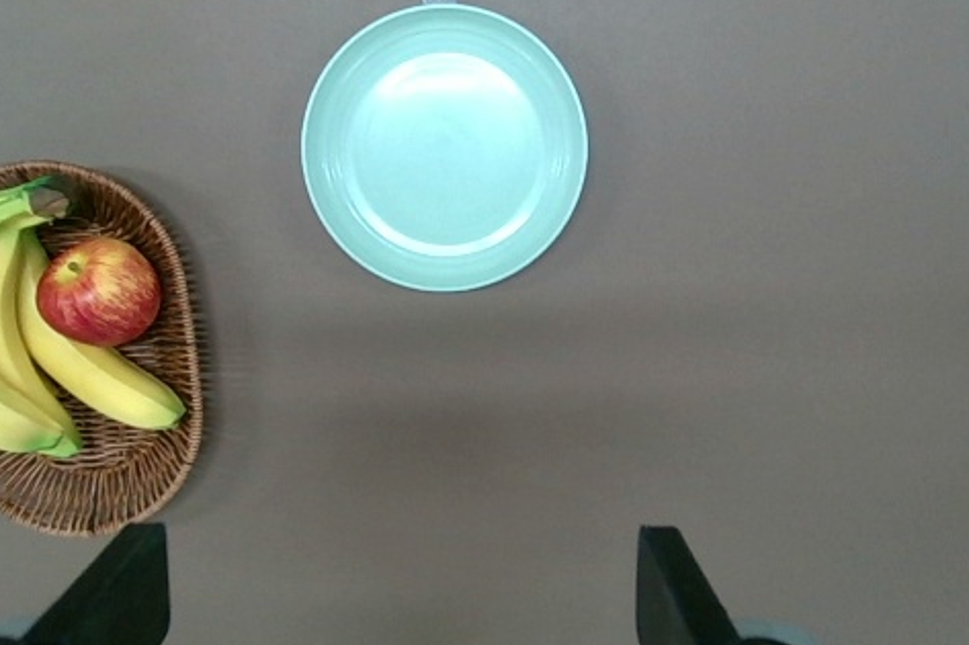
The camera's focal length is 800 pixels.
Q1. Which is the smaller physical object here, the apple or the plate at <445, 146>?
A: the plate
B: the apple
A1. B: the apple

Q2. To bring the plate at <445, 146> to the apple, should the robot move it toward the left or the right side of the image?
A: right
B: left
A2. B: left

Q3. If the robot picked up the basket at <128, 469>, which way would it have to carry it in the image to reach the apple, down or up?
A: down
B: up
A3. B: up

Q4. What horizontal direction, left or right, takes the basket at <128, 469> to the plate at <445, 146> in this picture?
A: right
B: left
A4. A: right

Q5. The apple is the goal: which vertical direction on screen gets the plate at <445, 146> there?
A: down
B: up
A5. A: down

